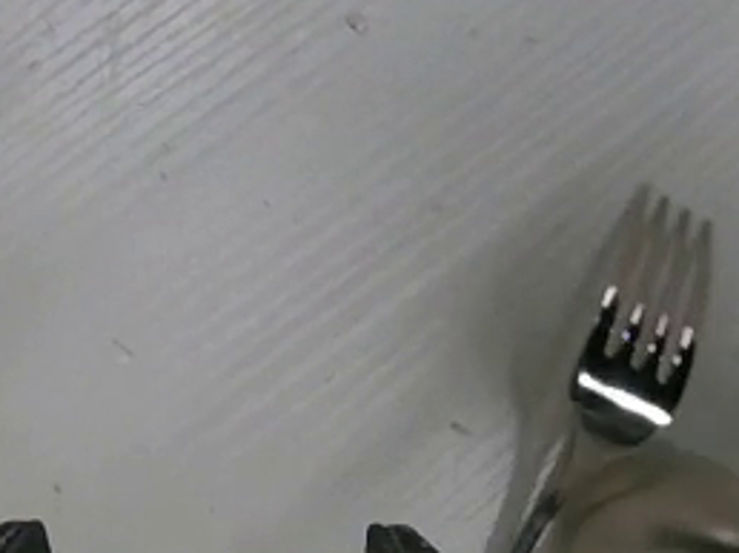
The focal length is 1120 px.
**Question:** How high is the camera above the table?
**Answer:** 10 inches.

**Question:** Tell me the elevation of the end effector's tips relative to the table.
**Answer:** 4 inches.

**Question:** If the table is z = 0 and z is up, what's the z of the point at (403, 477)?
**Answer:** 0 inches.

